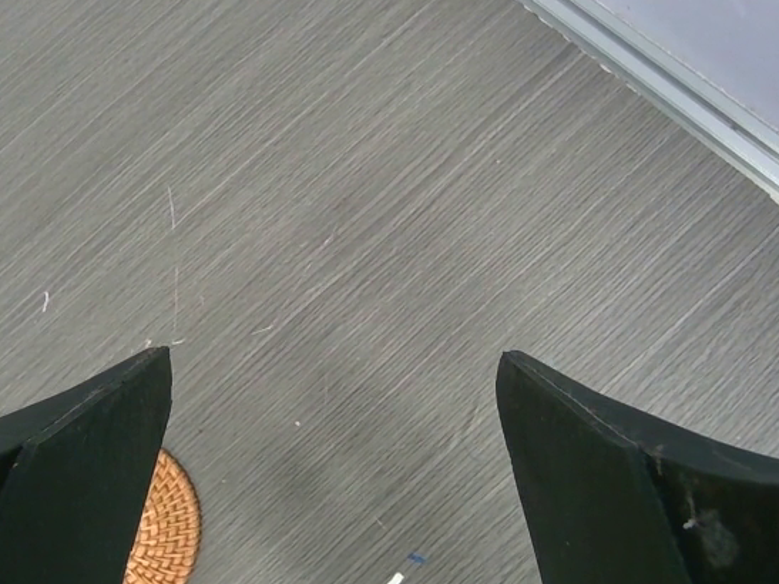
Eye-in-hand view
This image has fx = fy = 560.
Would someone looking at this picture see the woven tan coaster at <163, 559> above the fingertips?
no
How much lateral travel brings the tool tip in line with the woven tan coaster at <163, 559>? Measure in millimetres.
85 left
